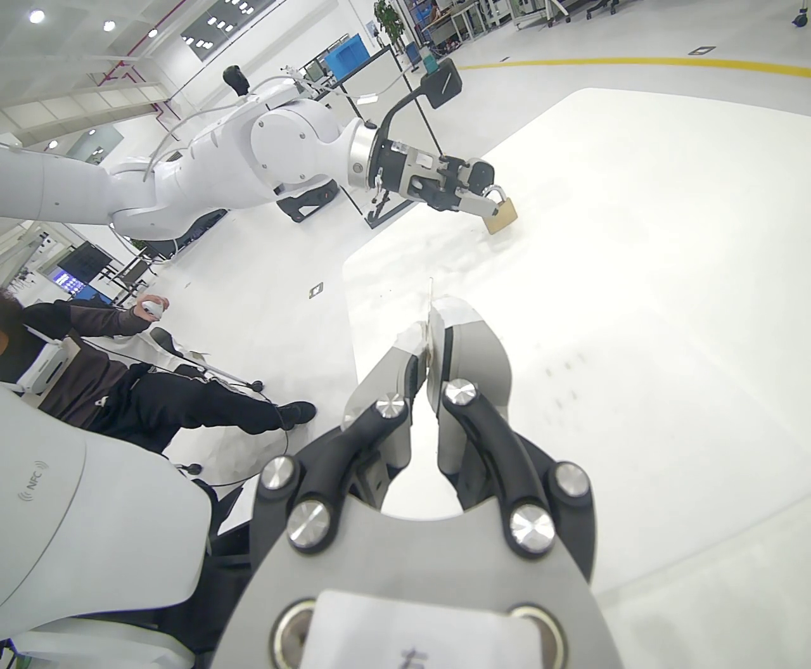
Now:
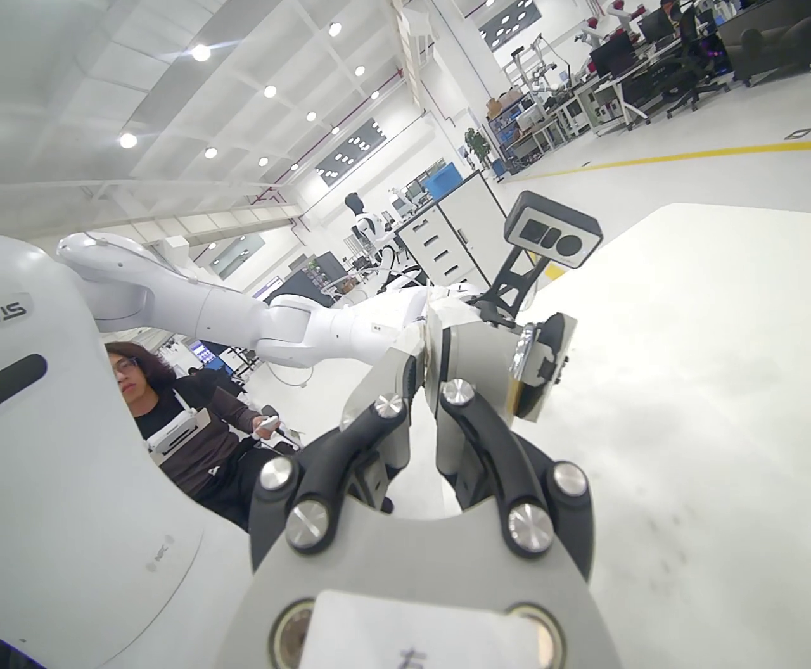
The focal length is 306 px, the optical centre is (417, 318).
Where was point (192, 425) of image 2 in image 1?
[63, 358]
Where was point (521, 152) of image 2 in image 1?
[438, 37]
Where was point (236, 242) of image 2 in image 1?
[84, 137]
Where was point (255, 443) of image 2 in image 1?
[148, 369]
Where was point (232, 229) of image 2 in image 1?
[76, 120]
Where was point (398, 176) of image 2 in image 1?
[292, 52]
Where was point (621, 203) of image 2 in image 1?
[529, 106]
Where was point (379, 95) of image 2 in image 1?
out of view
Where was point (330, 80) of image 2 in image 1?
out of view
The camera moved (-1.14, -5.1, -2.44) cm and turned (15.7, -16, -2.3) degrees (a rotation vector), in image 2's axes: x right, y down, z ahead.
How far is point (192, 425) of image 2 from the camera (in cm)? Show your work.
In image 1: (63, 358)
Lens distortion: too large to triangulate
Depth by eye ≈ 105.4 cm
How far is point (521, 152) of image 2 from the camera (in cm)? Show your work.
In image 1: (438, 37)
Lens distortion: too large to triangulate
Depth by eye ≈ 504.4 cm
